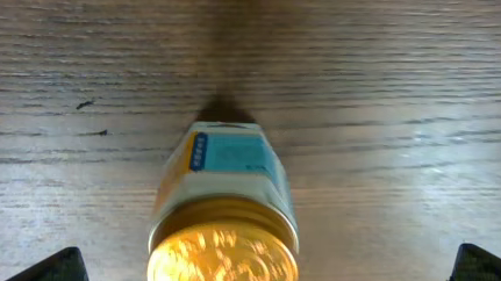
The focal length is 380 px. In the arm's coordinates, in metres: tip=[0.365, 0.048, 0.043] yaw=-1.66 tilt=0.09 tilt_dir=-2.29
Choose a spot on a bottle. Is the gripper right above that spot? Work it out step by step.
Bottle: pixel (223, 227)
Spot straight below the gripper: (269, 266)
Error right in the image ~ -0.010 m
Error up in the image ~ 0.012 m
Image right, in the arm's axes = (cos(yaw), sin(yaw)) = (cos(-1.66), sin(-1.66)) = (-0.089, -0.996)
Image up, in the arm's axes = (-sin(yaw), cos(yaw)) = (0.996, -0.089)
Move = error right * image right + error up * image up = -0.010 * (-0.089, -0.996) + 0.012 * (0.996, -0.089) = (0.013, 0.009) m
Goal = tip + move = (0.365, 0.048) + (0.013, 0.009) = (0.378, 0.057) m
Length of the move = sqrt(0.013**2 + 0.009**2) = 0.016 m
Lined up (within 0.02 m)? 0.016 < 0.02, so yes
